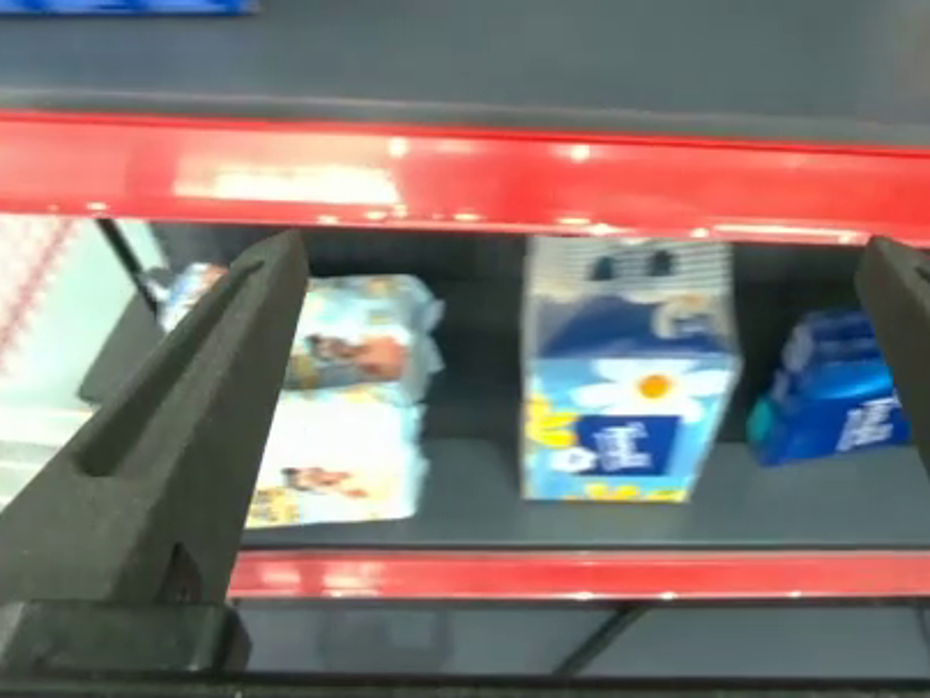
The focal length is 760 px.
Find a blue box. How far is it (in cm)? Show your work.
Position in the image: (629, 355)
Opposite edges: (526, 369), (737, 369)
Size in the image = 737 − 526 = 211 px
Actual size ≈ 14.2 cm
Depth = focal length × actual size ÷ size in the image = 760 × 14.2 ÷ 211 = 51.1 cm
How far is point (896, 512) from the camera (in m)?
0.643
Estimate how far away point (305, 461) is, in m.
0.545
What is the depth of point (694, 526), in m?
0.628
